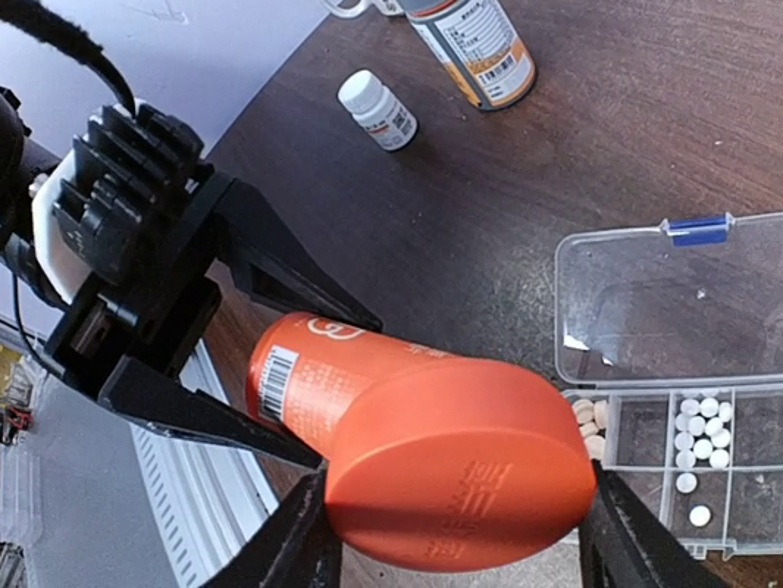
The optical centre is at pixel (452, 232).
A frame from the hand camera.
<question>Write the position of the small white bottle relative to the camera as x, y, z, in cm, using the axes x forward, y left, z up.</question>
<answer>33.8, 5.1, 8.4</answer>
